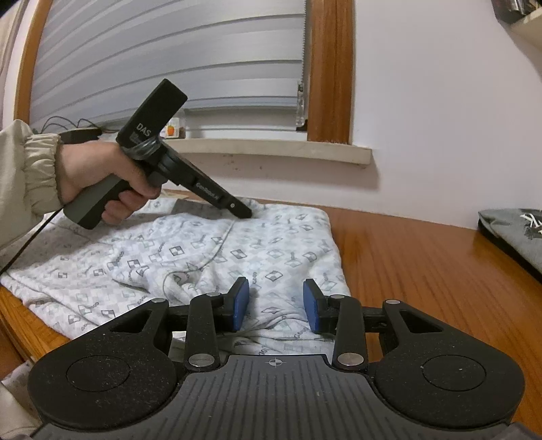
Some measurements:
Range to point (473, 297)? Reply in plain English.
Seen from the camera, point (473, 297) lies at a depth of 0.168 m.

Range to point (273, 145)? Reply in plain English.
Seen from the camera, point (273, 145) lies at a depth of 0.413 m.

Range to point (84, 258)? Reply in plain English.
Seen from the camera, point (84, 258) lies at a depth of 0.162 m.

